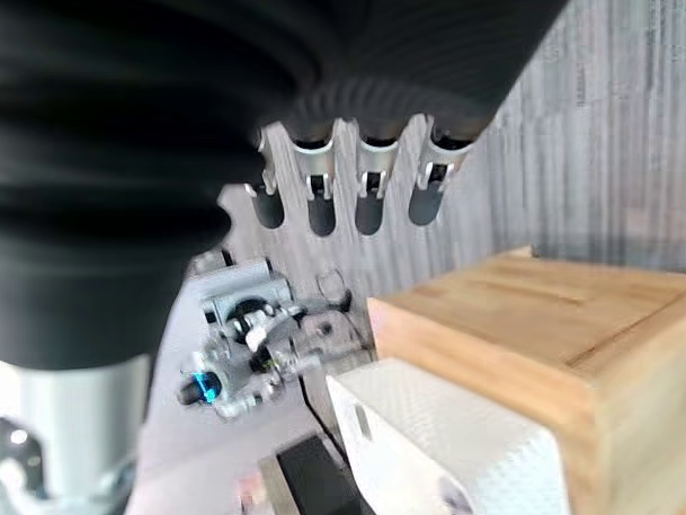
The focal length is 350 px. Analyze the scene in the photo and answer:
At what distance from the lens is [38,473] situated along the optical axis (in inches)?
2.76

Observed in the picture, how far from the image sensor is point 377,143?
0.418 feet

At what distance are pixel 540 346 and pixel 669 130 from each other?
412 millimetres

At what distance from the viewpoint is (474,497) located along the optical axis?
29.9cm

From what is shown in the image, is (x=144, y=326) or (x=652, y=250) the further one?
(x=652, y=250)

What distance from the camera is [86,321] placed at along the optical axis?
60 mm

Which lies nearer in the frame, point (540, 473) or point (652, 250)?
point (540, 473)

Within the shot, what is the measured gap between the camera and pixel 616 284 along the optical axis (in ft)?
1.68

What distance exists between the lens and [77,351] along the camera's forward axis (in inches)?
2.43

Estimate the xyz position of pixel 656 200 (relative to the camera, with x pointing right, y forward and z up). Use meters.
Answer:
(0.480, 0.576, 0.087)

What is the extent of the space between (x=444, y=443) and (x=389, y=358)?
22.3 cm

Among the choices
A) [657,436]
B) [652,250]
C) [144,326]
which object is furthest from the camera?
[652,250]

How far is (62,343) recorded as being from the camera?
60mm

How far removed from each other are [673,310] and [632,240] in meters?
0.24

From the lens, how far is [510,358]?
379 millimetres

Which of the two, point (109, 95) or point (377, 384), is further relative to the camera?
point (377, 384)

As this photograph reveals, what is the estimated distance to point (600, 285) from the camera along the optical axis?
515 millimetres

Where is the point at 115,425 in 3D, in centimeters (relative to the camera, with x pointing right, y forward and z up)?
(-5.3, 7.9, -3.9)

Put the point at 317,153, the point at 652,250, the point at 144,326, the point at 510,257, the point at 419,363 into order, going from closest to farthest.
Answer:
the point at 144,326
the point at 317,153
the point at 419,363
the point at 652,250
the point at 510,257

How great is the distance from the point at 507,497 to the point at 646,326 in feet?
0.79

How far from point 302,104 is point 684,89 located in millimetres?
678

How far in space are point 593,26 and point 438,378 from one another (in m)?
0.59

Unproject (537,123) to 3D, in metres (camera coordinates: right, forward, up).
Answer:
(0.364, 0.705, 0.250)
